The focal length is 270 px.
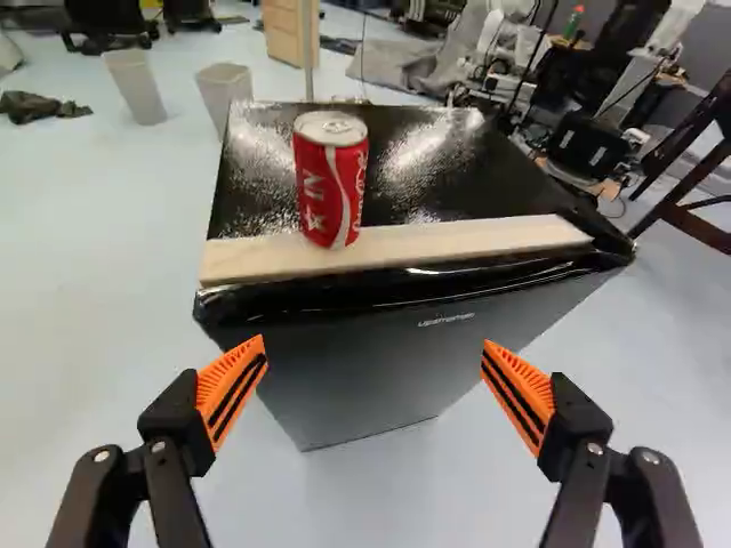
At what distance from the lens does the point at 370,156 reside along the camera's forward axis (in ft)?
1.29

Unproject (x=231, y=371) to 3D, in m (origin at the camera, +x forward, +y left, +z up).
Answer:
(0.141, 0.076, -0.045)

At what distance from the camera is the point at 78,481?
0.287ft

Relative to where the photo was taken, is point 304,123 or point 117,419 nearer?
point 304,123

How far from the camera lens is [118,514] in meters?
0.10

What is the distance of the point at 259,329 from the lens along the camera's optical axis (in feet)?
0.82

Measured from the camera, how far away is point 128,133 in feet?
5.98

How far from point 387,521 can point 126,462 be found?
89.1cm

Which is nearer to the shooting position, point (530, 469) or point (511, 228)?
point (511, 228)

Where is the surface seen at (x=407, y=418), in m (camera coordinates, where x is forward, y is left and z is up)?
(0.785, -0.085, -0.382)

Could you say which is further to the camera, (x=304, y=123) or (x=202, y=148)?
(x=202, y=148)

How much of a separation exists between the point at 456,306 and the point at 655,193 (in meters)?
2.99

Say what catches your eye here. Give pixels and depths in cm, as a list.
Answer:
- pale strip (457,244): 29.7 cm
- red drink can (329,184): 21.3 cm

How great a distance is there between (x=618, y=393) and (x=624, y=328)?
14.52 inches

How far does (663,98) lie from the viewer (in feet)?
6.20

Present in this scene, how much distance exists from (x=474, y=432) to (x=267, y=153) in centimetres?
100.2

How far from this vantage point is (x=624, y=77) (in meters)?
1.28

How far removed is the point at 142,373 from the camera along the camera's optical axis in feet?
2.99
